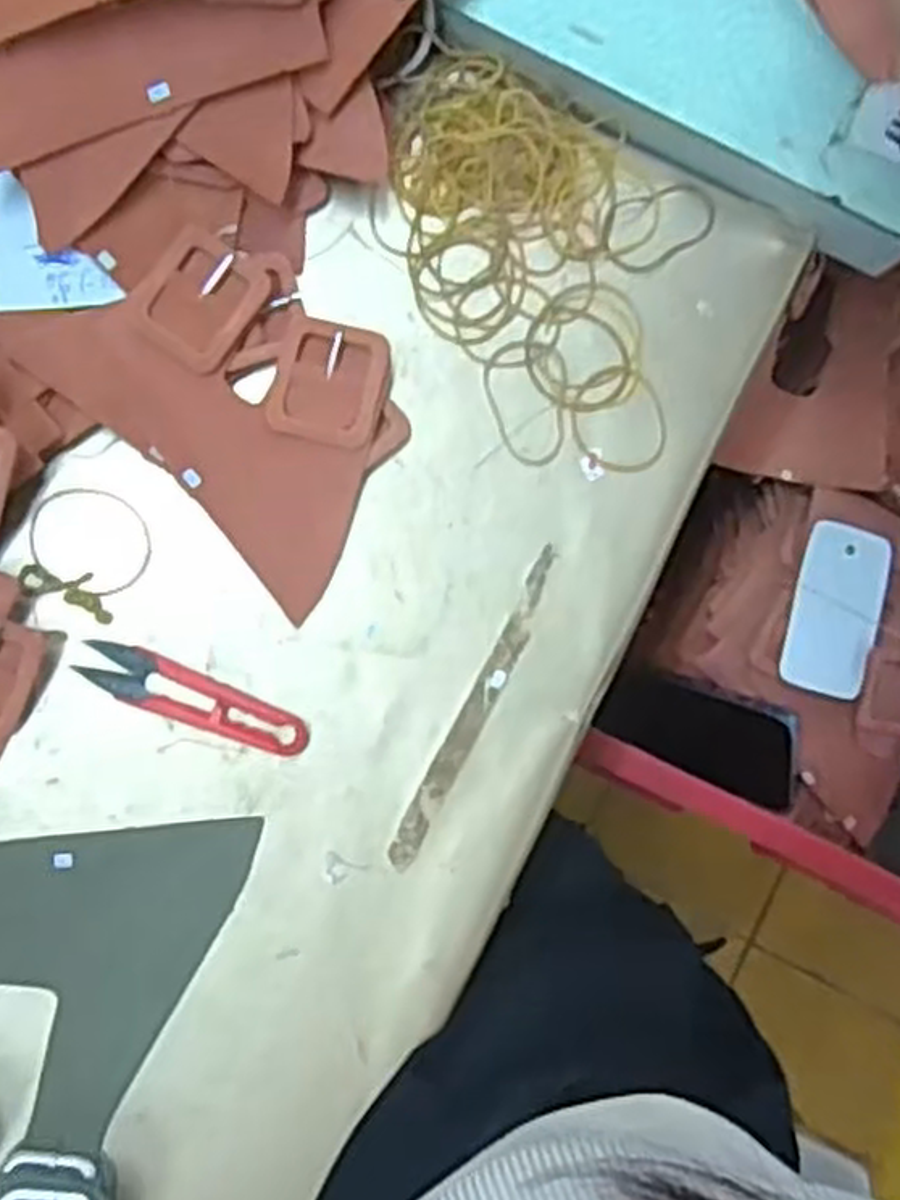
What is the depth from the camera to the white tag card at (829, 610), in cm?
69.8
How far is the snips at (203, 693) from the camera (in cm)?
48.2
